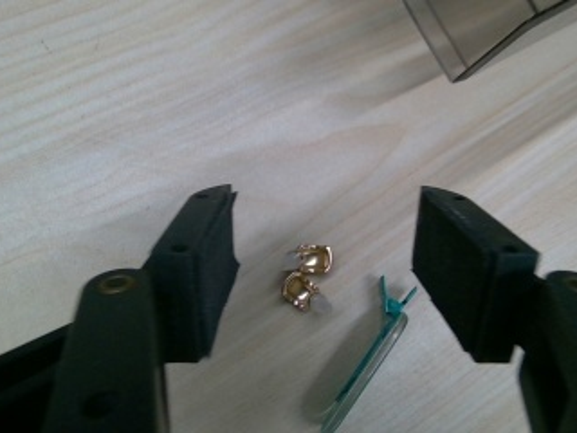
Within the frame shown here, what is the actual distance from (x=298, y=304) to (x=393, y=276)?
0.036 metres

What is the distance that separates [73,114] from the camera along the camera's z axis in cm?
13.6

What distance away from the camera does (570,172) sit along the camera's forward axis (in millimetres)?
154

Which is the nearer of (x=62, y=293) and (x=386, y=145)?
(x=62, y=293)

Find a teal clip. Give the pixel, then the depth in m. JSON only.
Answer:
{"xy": [374, 347], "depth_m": 0.131}

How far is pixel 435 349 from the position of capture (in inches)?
5.33

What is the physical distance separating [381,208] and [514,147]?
63 millimetres

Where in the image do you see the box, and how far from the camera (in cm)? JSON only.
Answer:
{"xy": [494, 31], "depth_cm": 9.9}

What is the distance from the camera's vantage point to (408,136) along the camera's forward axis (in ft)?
0.489

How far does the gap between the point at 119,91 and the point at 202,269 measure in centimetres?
9.3

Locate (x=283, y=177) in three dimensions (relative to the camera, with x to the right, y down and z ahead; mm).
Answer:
(-2, -14, 140)

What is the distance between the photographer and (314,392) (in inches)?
5.04

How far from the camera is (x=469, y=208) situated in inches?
3.59

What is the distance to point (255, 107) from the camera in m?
0.144

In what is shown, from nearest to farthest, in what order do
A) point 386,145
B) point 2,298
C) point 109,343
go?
point 109,343, point 2,298, point 386,145

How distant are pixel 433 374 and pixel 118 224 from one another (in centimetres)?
11.9

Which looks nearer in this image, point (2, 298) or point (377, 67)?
point (2, 298)

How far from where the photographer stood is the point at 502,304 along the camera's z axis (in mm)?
76

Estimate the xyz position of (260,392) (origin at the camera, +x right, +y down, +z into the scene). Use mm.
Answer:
(-9, 57, 126)
